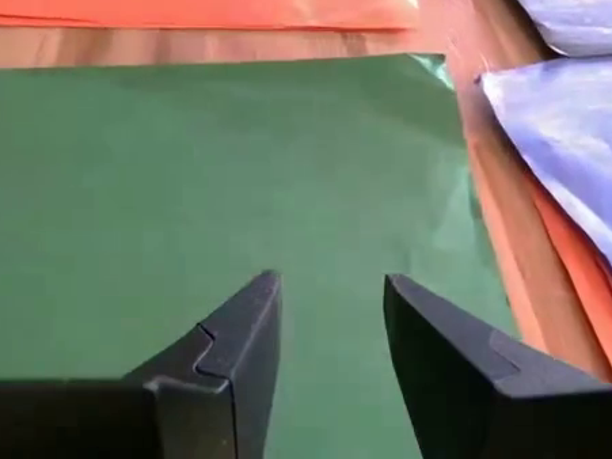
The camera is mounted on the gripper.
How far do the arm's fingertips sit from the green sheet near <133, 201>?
roughly 127 mm
